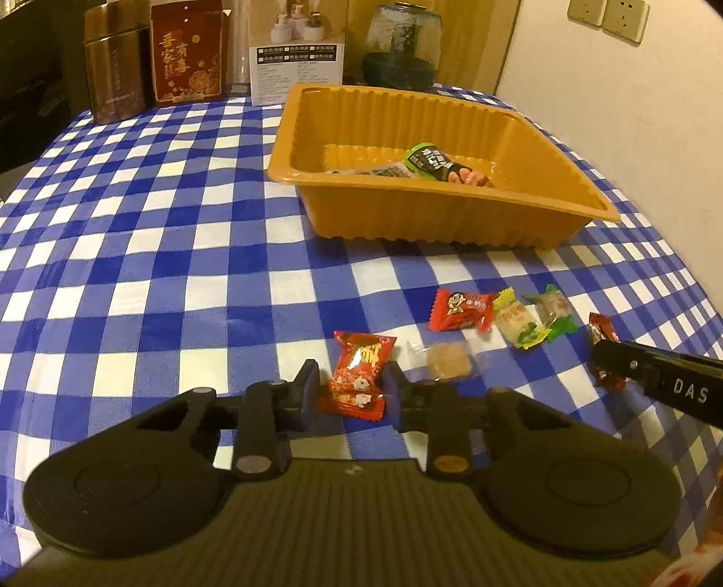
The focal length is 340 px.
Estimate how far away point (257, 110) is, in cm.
40.5
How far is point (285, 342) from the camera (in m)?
0.182
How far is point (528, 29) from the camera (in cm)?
47.1
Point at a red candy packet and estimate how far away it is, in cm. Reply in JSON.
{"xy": [358, 375], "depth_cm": 15.1}
